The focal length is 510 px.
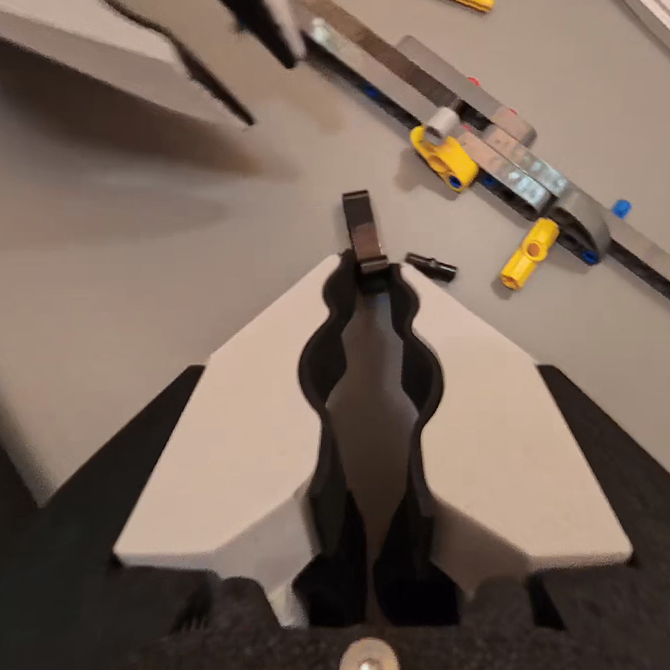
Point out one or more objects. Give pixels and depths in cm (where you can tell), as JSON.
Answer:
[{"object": "short black beam", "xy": [362, 225], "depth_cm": 14.7}, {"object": "grey table", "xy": [101, 239], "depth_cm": 15.1}, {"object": "long grey beam assembly", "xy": [514, 160], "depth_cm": 15.5}, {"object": "small black pin", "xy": [432, 267]}]

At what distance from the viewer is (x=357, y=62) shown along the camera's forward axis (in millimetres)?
159

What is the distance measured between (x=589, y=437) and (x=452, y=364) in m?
0.027

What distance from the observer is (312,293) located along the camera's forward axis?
11.6 centimetres

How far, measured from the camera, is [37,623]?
61 millimetres

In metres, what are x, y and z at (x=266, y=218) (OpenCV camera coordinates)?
(-0.019, -0.035, 0.154)

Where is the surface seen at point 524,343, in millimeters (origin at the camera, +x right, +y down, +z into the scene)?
(59, 2, 151)

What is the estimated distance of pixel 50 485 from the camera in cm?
13.8

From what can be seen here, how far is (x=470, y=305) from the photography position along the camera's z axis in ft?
0.500

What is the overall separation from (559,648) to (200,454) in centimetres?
5.4

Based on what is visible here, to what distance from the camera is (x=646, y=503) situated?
67 mm

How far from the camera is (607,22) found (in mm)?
176

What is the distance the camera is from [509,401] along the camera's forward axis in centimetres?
8.5
